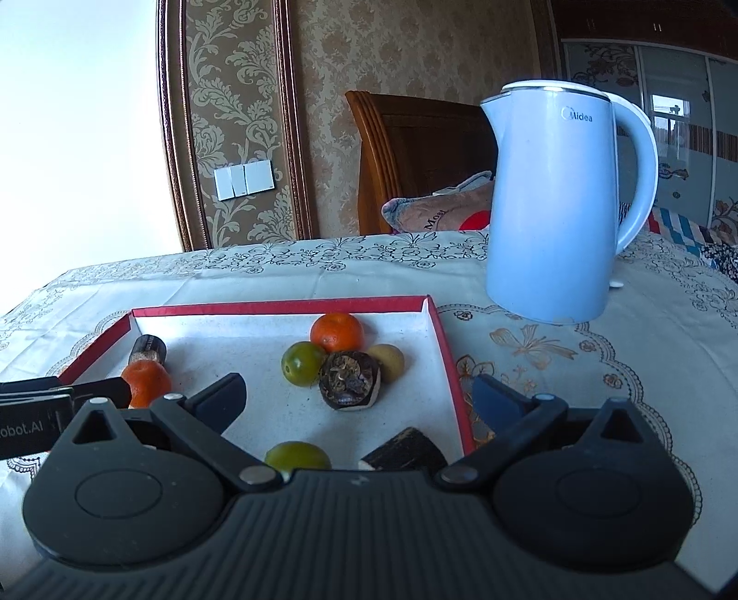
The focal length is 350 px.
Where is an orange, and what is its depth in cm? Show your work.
Location: (336, 332)
Edge pixels: (310, 334), (362, 330)
Size in pixels = sqrt((362 - 310)^2 + (334 - 330)^2) = 52 px
Actual size: about 4.2 cm
Depth = focal length * actual size / size in pixels = 350 * 4.2 / 52 = 28.3 cm
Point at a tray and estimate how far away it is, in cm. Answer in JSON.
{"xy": [211, 342], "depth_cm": 31.4}
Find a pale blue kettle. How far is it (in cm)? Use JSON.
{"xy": [557, 238], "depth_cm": 28.0}
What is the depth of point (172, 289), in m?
0.45
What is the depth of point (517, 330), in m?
0.29
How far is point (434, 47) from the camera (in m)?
1.29
